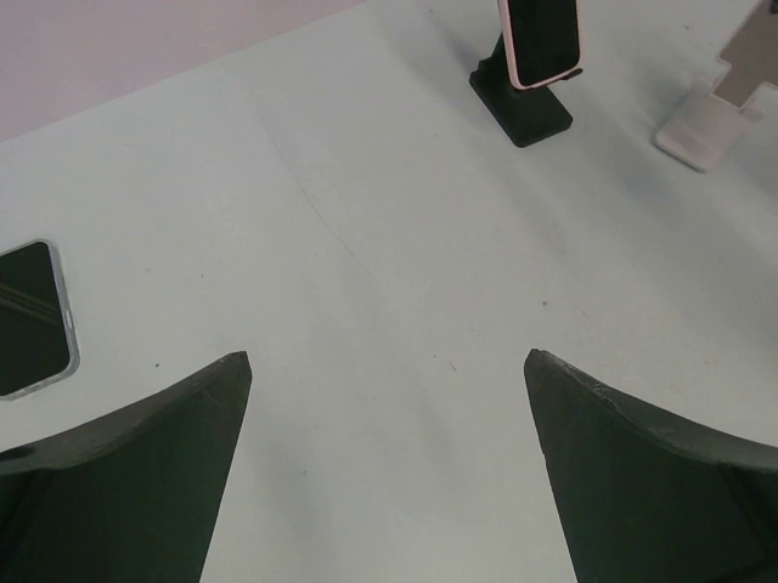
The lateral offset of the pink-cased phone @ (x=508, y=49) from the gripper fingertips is 11.0 cm to the right.
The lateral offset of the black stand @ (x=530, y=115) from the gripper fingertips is 15.2 cm to the right.
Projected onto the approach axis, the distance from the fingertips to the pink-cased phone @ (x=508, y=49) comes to 37.3 cm.
